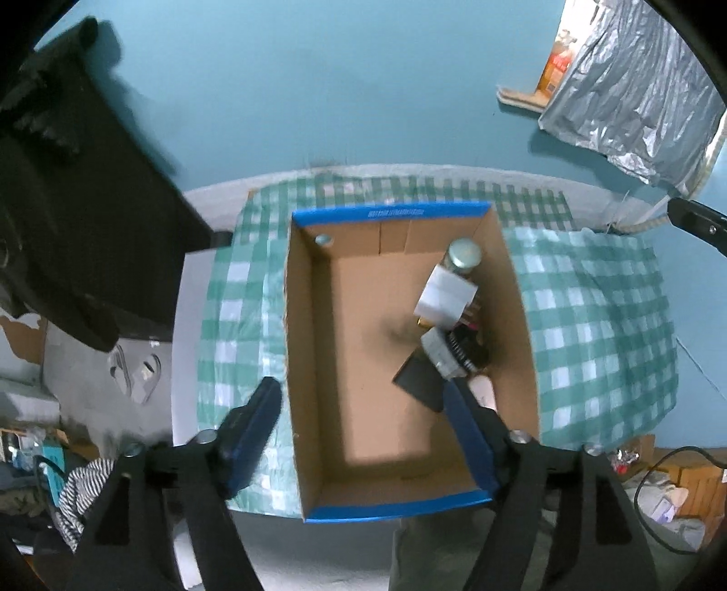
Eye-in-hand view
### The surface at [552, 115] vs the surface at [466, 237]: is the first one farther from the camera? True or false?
true

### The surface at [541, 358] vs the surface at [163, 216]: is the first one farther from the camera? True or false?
false

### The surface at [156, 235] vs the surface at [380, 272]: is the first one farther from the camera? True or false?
true

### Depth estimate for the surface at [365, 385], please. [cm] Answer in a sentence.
From the lens, the surface at [365, 385] is about 33.2 centimetres away.

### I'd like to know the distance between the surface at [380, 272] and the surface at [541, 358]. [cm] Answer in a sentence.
A string stretched from the surface at [380, 272] to the surface at [541, 358] would measure 26.3 centimetres.

